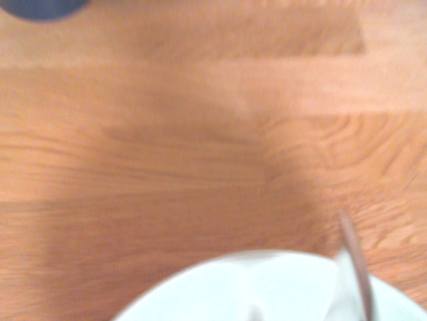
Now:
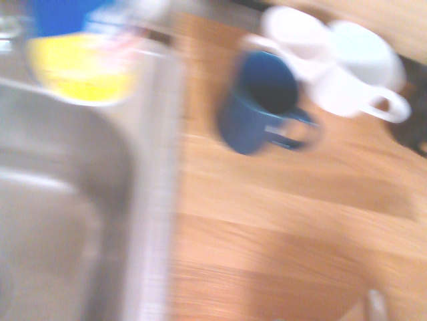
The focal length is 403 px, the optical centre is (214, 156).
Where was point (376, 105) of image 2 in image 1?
out of view
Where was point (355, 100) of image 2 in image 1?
out of view
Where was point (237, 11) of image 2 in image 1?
out of view
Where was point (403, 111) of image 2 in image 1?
out of view
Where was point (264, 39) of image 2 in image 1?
out of view
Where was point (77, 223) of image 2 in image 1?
out of view
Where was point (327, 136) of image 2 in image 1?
out of view
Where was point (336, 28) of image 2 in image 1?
out of view
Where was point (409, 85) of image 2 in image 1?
out of view
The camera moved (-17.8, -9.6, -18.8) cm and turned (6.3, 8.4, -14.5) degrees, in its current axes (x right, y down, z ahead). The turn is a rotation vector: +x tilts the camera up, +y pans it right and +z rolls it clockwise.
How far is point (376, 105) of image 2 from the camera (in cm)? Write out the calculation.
In image 1: out of view, so can't triangulate
Depth by eye ≈ 58.8 cm
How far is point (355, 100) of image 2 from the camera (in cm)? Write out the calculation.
In image 1: out of view, so can't triangulate
Depth by eye ≈ 54.0 cm
